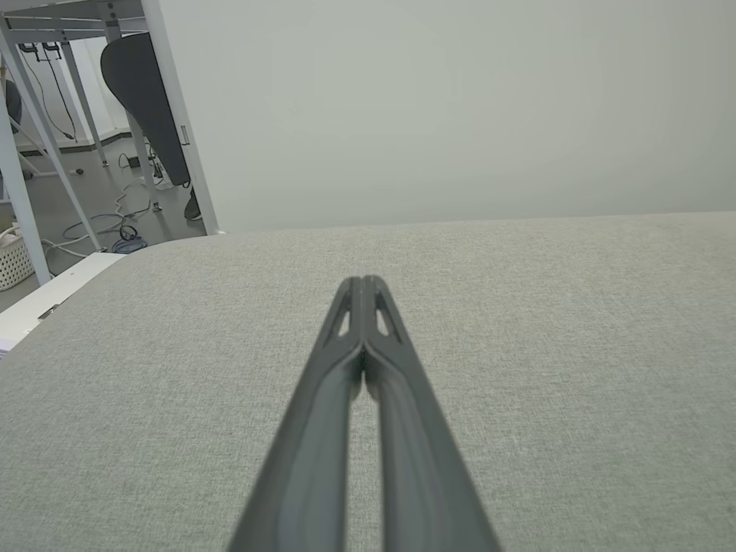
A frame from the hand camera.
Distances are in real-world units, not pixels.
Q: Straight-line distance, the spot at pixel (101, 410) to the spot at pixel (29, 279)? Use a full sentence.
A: The real-world distance between the spot at pixel (101, 410) and the spot at pixel (29, 279) is approximately 1276 millimeters.
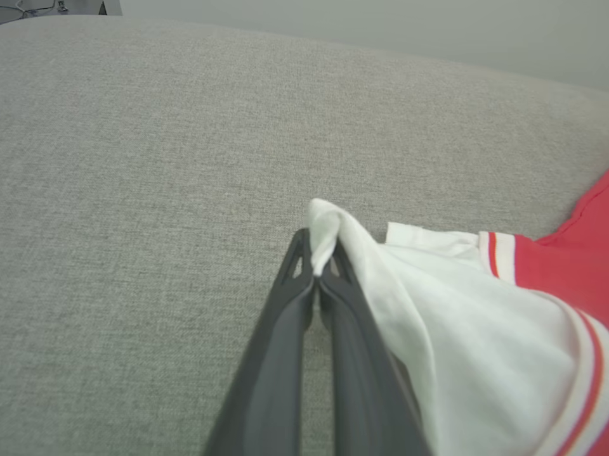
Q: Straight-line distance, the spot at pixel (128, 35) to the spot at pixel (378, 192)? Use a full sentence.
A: The real-world distance between the spot at pixel (128, 35) and the spot at pixel (378, 192) is approximately 283 millimeters.
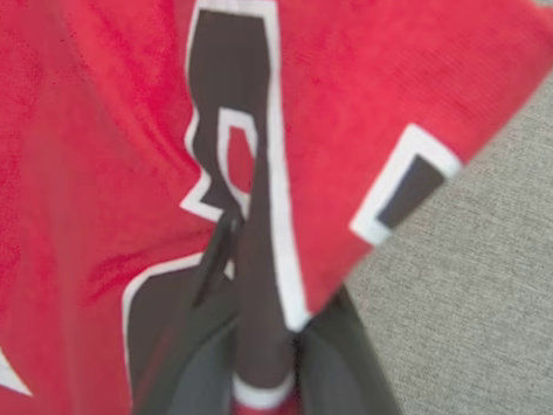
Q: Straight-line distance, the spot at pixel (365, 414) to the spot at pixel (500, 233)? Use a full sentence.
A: The real-world distance between the spot at pixel (365, 414) and the spot at pixel (500, 233) is approximately 160 millimeters.
